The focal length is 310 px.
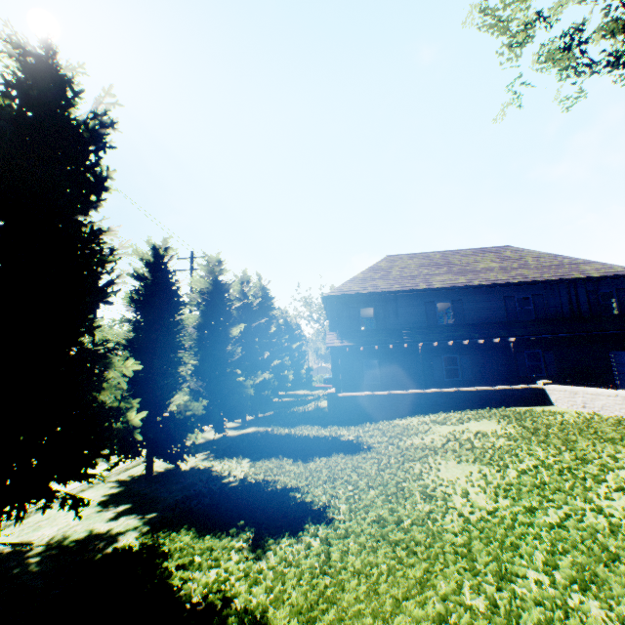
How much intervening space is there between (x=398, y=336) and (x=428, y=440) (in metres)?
10.3

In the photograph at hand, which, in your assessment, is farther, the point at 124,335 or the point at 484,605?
the point at 124,335

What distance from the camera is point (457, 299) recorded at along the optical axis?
20.6m

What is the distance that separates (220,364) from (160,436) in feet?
20.9

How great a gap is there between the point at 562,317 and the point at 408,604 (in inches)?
876

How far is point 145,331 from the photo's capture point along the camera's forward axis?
1181 cm

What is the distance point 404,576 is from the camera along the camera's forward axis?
147 inches

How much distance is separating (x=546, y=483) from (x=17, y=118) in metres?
13.4

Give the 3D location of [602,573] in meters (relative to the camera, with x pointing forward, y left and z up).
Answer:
(3.33, -3.09, -2.79)

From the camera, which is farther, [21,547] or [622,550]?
[21,547]

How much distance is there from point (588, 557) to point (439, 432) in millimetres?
7513

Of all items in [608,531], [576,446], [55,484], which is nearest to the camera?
[608,531]

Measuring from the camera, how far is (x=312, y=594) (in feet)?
12.3

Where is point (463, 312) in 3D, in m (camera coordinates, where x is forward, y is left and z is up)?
(20.34, -9.82, 0.03)

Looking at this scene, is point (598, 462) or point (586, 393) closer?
point (598, 462)

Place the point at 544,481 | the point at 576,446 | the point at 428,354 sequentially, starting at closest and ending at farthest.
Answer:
the point at 544,481
the point at 576,446
the point at 428,354

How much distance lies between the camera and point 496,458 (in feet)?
23.8

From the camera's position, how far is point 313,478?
8.06 m

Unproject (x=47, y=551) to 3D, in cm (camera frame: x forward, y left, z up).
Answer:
(672, 570, -514)

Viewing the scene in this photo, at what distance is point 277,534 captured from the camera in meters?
5.45

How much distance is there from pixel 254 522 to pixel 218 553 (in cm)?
104

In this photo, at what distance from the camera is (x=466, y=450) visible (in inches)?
331

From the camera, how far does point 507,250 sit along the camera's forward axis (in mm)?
25047
